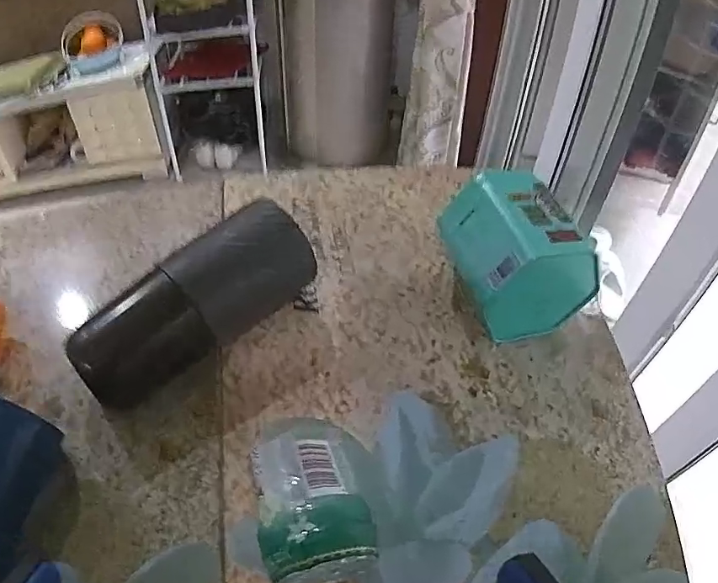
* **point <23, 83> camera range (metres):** 1.4
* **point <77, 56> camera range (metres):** 1.4
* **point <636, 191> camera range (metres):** 1.9
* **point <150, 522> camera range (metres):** 0.3
